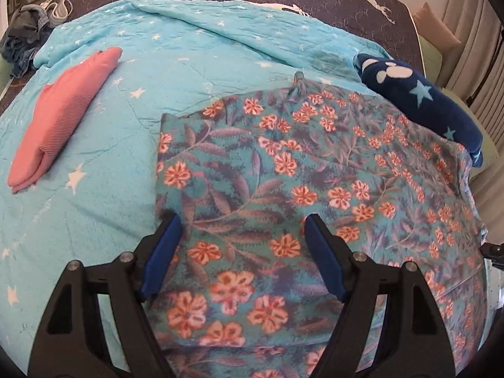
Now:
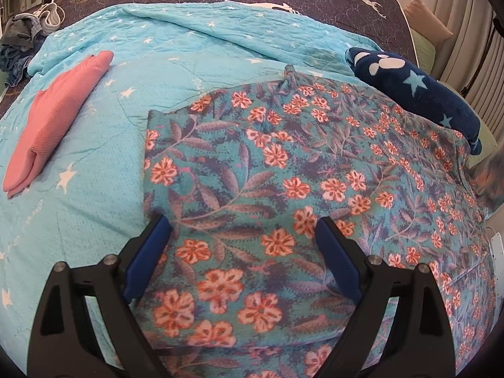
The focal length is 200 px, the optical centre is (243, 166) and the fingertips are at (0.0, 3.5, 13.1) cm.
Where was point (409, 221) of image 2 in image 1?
[408, 232]
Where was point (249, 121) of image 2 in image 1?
[260, 128]
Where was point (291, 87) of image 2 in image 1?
[300, 94]
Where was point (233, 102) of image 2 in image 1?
[245, 108]
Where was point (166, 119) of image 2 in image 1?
[180, 123]
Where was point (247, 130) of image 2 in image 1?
[259, 138]
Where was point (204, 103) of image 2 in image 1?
[217, 109]
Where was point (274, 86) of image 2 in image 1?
[284, 93]
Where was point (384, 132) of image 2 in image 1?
[388, 143]
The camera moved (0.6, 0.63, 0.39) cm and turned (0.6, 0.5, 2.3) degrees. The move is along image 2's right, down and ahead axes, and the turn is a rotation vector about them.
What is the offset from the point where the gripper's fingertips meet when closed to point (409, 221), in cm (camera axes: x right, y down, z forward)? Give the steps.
In image 1: (408, 232)
Lens distortion: too large to triangulate
Estimated depth ≈ 11.3 cm
Right of the camera ≈ 13.3 cm
Down from the camera ≈ 4.4 cm
Offset = (right, down, depth) - fingertips = (13.3, 4.4, 11.3) - (0.0, 3.5, 13.1) = (13.3, 0.9, -1.8) cm
Between the fingers? no
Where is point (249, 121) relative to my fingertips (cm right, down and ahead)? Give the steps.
In image 1: (260, 128)
Lens distortion: small
Without the rotation = (260, 128) rotated by (-0.6, -0.5, -2.3) degrees = (257, 130)
Disparity in y = 130 - 121 = 9 px, too small to triangulate
Estimated depth ≈ 14.3 cm
Right of the camera = (x - centre x) * depth / focal length = (249 - 243) * 14.3 / 200 = 0.4 cm
Down from the camera = (y - centre y) * depth / focal length = (121 - 166) * 14.3 / 200 = -3.2 cm
Offset = (right, down, depth) - fingertips = (0.4, -3.2, 14.3) - (0.0, 3.5, 13.1) = (0.4, -6.7, 1.2) cm
Between the fingers? no
